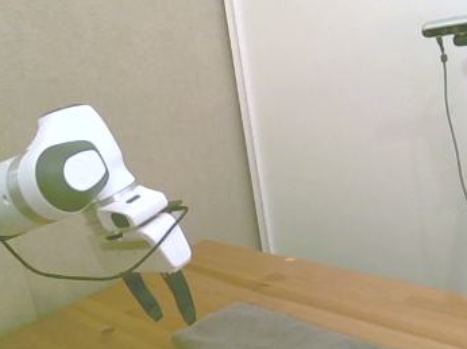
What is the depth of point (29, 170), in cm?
60.1
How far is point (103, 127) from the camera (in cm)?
70.4
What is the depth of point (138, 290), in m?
0.806
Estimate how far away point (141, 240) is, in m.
0.720
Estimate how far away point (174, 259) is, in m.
0.693
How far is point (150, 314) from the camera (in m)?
0.817
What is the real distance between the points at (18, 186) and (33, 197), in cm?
2.2
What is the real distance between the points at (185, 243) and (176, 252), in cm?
2.0
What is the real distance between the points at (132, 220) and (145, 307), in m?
0.202
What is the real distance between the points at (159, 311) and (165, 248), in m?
0.189
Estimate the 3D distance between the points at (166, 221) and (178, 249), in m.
0.041
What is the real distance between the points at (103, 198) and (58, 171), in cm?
10.0
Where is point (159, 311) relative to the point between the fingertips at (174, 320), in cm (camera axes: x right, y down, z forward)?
-2.9, -0.5, 2.9
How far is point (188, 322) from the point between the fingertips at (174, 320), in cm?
5.0
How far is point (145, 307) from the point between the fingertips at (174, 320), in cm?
5.3
